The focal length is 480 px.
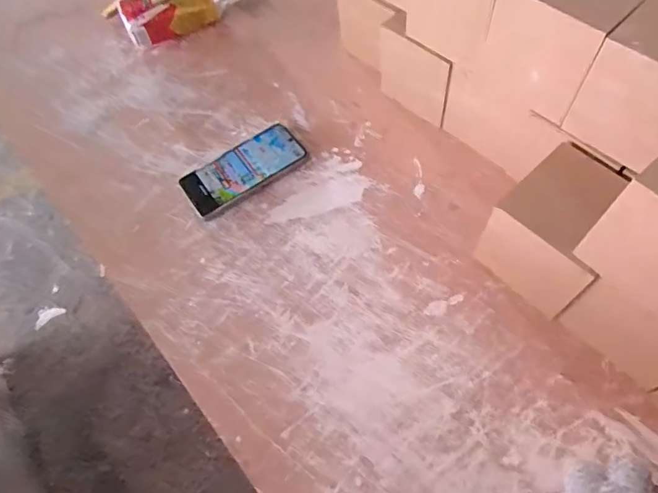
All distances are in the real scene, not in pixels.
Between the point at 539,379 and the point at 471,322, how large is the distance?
86mm

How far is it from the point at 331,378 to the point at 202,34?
556 millimetres

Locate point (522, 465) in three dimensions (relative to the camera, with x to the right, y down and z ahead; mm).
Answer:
(183, 207, 449)

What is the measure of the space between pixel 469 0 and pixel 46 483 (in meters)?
1.332

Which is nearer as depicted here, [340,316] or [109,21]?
[340,316]

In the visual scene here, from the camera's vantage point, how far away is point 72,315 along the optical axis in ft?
4.457

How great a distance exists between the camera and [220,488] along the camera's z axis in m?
1.166

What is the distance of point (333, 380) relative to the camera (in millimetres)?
497

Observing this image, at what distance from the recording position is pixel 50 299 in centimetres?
145.7

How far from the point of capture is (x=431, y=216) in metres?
0.580

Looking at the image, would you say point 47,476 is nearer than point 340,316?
No

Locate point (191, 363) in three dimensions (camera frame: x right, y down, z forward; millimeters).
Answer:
(-148, 126, 518)

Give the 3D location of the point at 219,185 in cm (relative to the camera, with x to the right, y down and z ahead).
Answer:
(-14.0, -7.8, 61.7)

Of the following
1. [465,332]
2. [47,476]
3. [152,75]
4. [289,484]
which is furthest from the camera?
[47,476]

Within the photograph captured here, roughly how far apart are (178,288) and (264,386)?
0.156 meters

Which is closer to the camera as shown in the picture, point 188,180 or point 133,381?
point 188,180

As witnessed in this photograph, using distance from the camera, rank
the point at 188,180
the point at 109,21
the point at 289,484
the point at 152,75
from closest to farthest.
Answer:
the point at 289,484, the point at 188,180, the point at 152,75, the point at 109,21

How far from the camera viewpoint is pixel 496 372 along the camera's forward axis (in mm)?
491

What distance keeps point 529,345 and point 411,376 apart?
0.130 meters

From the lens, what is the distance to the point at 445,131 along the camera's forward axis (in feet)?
2.106

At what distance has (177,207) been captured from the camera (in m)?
0.616

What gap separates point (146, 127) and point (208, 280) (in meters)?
0.244

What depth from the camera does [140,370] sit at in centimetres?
130.3
